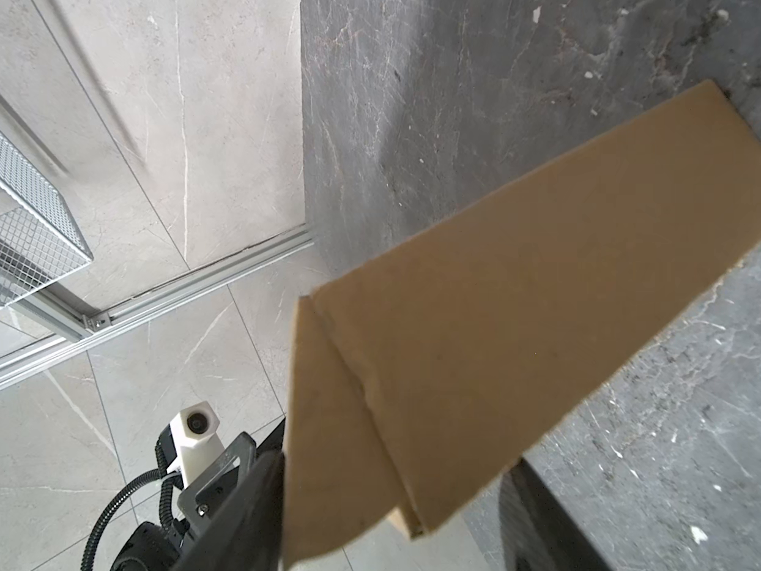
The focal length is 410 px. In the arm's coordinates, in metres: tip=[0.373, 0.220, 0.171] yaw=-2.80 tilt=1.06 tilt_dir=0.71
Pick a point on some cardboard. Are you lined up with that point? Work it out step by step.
Cardboard: pixel (491, 343)
Where the gripper would land if lowered vertically: (754, 219)
Offset right in the image ≈ -0.005 m
Offset up in the image ≈ 0.019 m, after correcting for the viewing angle (in raw pixels, the point is below the landing spot)
Image right, in the arm's axes = (cos(yaw), sin(yaw)) = (cos(-2.80), sin(-2.80)) = (-0.942, -0.335)
Image up, in the arm's axes = (-sin(yaw), cos(yaw)) = (0.335, -0.942)
Move = offset right · image right + offset up · image up = -0.005 · (-0.942, -0.335) + 0.019 · (0.335, -0.942) = (0.011, -0.016) m
New position = tip + move = (0.373, 0.220) + (0.011, -0.016) = (0.384, 0.204) m
Distance to move = √(0.011² + (-0.016)²) = 0.019 m
Lined up (within 0.02 m)? 0.019 < 0.02, so yes
